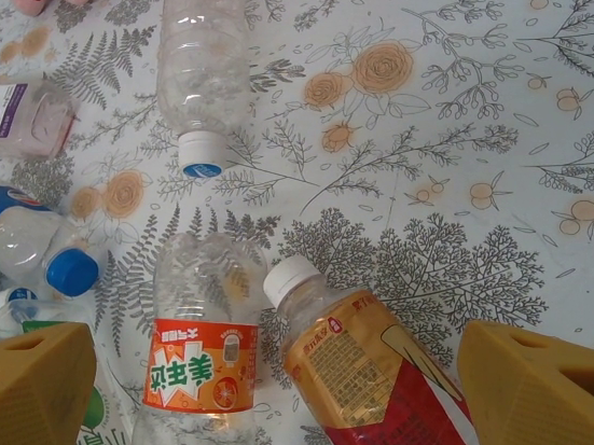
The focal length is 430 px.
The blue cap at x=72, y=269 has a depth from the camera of 28.9 centimetres.
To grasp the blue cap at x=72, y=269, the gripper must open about 3.3 centimetres.
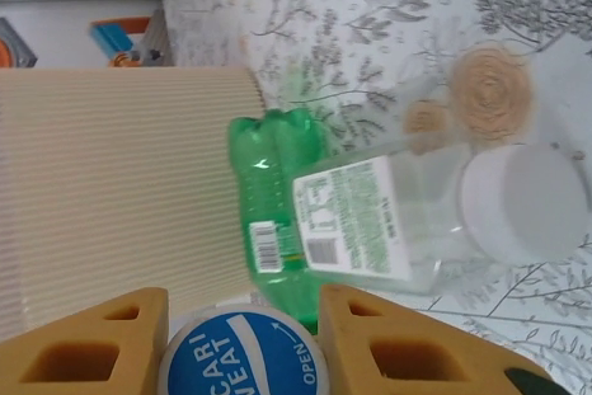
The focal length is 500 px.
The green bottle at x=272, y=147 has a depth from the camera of 31.4 centimetres.
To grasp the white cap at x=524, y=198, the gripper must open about 4.2 centimetres.
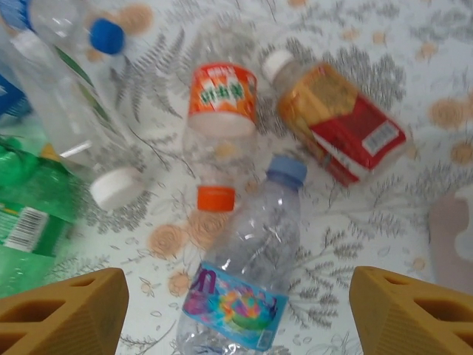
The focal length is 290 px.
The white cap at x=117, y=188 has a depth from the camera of 22.2 centimetres.
